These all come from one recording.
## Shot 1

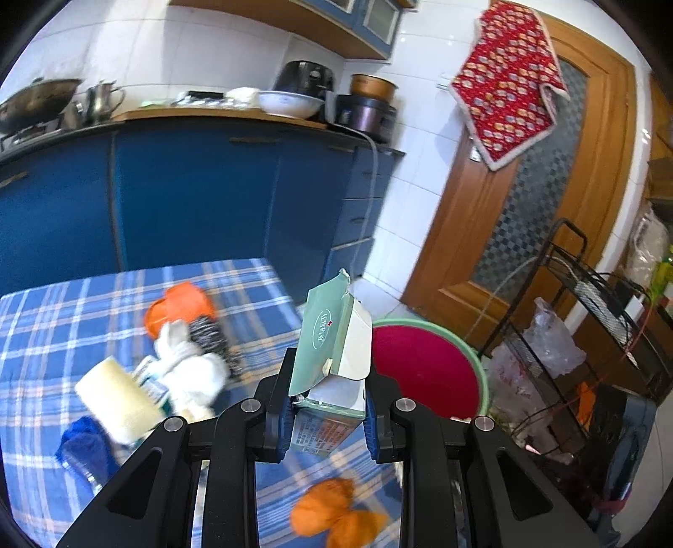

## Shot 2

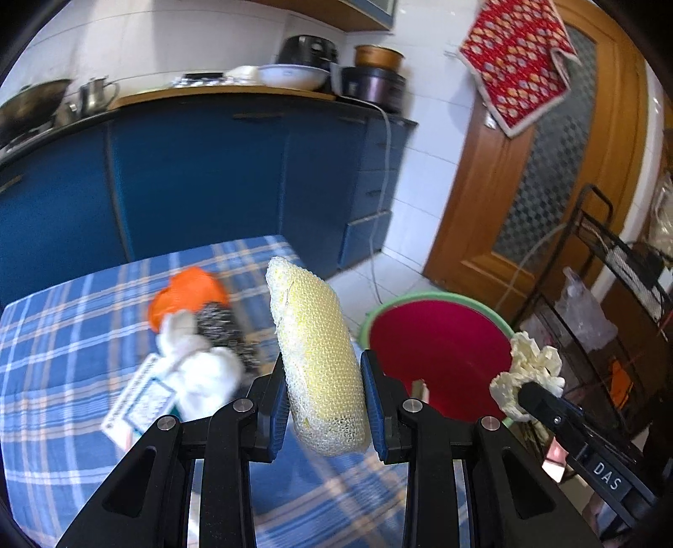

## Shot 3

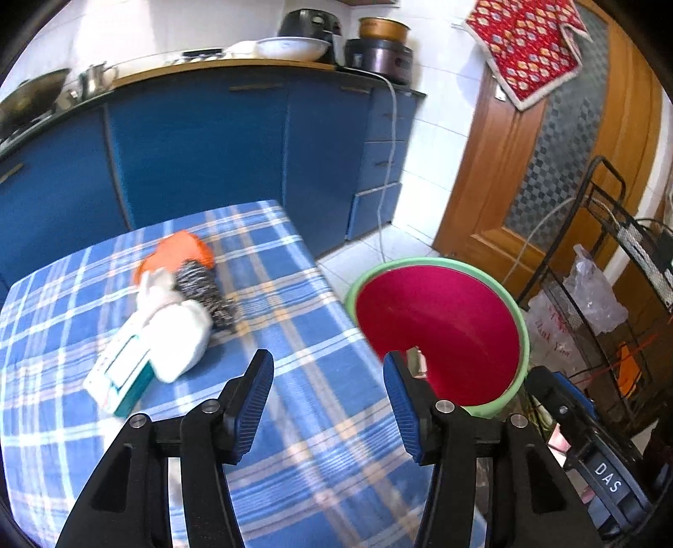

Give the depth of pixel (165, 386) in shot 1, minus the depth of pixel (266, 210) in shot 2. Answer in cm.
-54.0 cm.
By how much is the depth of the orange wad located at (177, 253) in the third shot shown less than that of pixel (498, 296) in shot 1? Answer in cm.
86.2 cm.
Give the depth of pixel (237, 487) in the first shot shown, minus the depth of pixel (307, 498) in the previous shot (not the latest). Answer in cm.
-9.6 cm.
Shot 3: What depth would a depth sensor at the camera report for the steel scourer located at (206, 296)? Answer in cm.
~20.2 cm.
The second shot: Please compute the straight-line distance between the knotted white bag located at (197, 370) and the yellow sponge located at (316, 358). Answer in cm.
~11.1 cm.
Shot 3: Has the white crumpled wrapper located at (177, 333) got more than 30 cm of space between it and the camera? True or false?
False.
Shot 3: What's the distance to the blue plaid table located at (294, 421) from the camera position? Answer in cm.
~16.6 cm.
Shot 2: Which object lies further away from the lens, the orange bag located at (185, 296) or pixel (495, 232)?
Pixel (495, 232).
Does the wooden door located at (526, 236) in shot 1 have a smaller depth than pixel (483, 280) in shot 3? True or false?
False.
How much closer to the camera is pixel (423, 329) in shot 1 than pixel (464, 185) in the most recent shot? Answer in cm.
57.8 cm.
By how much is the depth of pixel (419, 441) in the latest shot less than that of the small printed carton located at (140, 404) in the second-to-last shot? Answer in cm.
8.4 cm.
